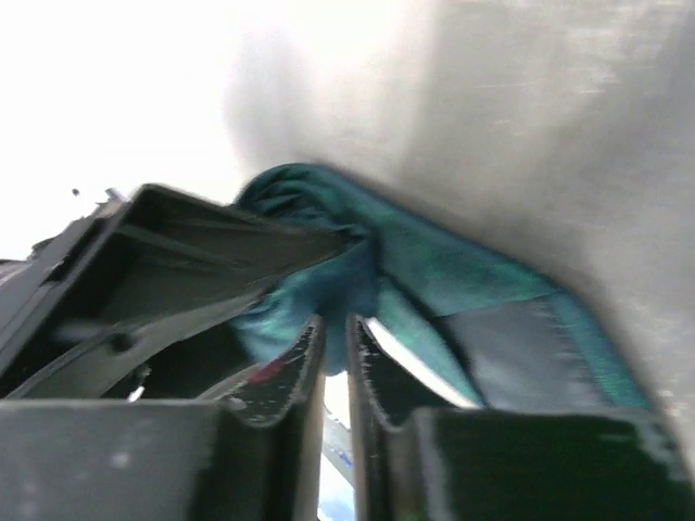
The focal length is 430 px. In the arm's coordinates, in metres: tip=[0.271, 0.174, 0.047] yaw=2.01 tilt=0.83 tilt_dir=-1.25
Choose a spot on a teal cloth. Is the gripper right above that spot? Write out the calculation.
Teal cloth: at (404, 271)
Spot straight below the gripper: (393, 280)
Offset right in the image ≈ 0.004 m
Offset up in the image ≈ 0.006 m
Image right, in the arm's axes = (cos(yaw), sin(yaw)) = (cos(2.01), sin(2.01)) = (-0.425, 0.905)
Image up, in the arm's axes = (-sin(yaw), cos(yaw)) = (-0.905, -0.425)
Move = offset right * image right + offset up * image up = 0.004 * (-0.425, 0.905) + 0.006 * (-0.905, -0.425) = (-0.007, 0.001) m
Goal = tip + move = (0.271, 0.174) + (-0.007, 0.001) = (0.264, 0.175) m
Distance to move = sqrt((-0.007)^2 + 0.001^2) = 0.007 m
Lined up (within 0.02 m)? 0.007 < 0.02, so yes
